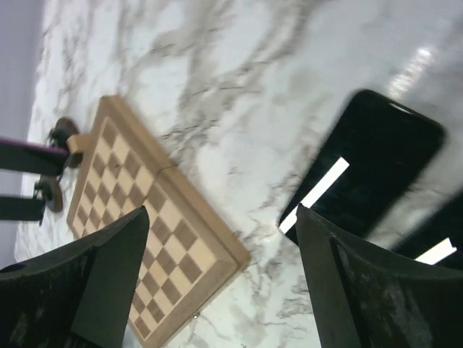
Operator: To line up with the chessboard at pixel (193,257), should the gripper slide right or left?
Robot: left
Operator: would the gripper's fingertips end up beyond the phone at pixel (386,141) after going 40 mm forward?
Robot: no
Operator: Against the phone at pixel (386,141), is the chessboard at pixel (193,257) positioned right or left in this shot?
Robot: left
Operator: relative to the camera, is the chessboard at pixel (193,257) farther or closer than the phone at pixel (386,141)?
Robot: farther
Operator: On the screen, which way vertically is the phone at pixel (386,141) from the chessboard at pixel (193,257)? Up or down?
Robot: up
